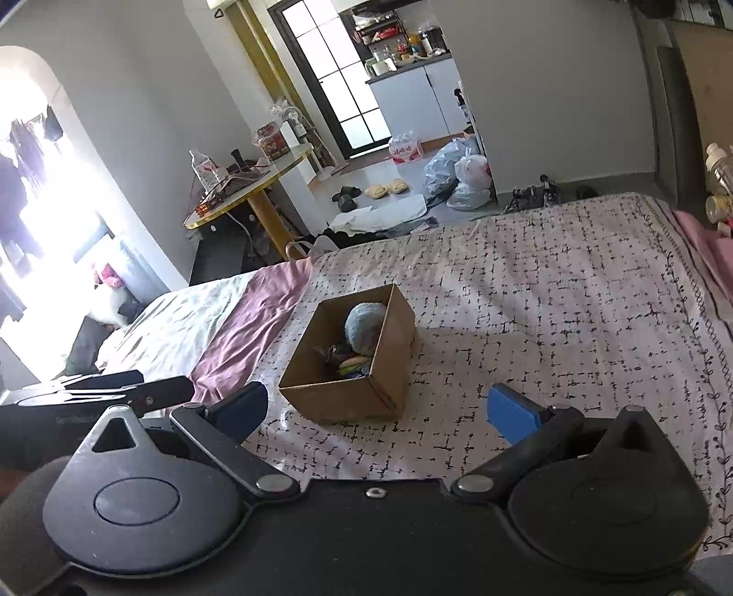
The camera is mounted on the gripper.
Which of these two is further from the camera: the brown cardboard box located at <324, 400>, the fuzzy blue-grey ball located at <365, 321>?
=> The fuzzy blue-grey ball
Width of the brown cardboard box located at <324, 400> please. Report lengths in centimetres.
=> 18.7 cm
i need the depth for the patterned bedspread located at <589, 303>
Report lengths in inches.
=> 19.3 in
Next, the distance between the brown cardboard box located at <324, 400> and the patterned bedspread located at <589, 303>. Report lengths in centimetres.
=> 44.7 cm
